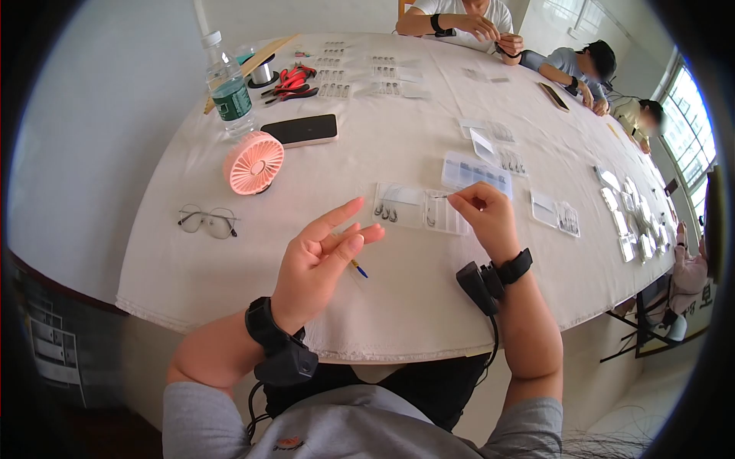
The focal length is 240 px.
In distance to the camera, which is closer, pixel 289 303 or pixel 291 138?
pixel 289 303

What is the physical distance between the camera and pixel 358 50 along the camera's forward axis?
56.7 centimetres

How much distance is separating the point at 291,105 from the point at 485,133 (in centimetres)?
42.1

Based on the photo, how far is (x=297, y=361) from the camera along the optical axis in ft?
0.553

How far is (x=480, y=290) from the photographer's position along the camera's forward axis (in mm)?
250

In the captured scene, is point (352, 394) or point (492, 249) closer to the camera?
point (492, 249)

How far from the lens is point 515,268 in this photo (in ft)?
0.768

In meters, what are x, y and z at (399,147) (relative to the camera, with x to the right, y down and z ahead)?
(0.060, -0.134, 0.394)

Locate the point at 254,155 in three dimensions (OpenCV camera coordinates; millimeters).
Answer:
(-139, -86, 262)

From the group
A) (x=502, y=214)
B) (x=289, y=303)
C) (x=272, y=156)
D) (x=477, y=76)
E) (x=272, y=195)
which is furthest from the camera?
(x=477, y=76)

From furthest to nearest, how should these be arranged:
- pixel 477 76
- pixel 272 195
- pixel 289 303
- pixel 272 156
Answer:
pixel 477 76 > pixel 272 195 > pixel 272 156 > pixel 289 303

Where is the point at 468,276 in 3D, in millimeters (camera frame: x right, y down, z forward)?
(123, 61, 255)

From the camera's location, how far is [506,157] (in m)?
0.401

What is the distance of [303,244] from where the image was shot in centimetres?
20.2

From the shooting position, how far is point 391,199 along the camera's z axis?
0.345 m

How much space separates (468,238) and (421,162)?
148 millimetres

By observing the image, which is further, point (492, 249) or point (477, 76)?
point (477, 76)

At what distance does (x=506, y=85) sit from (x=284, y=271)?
78.6 cm

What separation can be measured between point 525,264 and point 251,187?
37.5 centimetres

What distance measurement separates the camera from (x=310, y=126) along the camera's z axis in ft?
1.304

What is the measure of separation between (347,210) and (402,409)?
391mm

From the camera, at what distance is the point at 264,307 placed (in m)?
0.198

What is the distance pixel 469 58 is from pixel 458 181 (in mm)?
623
